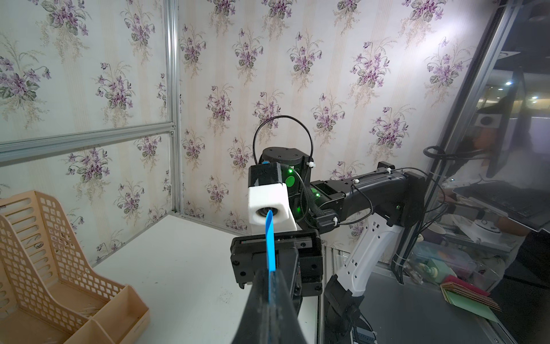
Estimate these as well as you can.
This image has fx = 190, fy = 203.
Distance, the point at (492, 15) to the point at (82, 328)? Report lengths in meters. Round it.
They're about 1.22 meters apart.
Using depth, how far is the point at (422, 17) from the point at (423, 45)? Report lengths in meters. Round it.
roughly 0.07 meters
How far from the camera would you say the point at (269, 133) is? Report lengths in meters. Round it.
Roughly 0.80 meters from the viewpoint.
Report the point-to-point distance between the point at (284, 132) and the point at (269, 133). Report lengths in meters. Round it.
approx 0.06 meters
Give me the depth of the point at (82, 328). Report lengths in meters. Round it.
About 0.38 meters.
What distance separates the point at (284, 132) from the camera? Report lengths in meters. Round it.
It's about 0.78 meters away.
Please report the distance between the lens and the point at (366, 256). Report lengths in meters. Round it.
Approximately 0.47 meters.
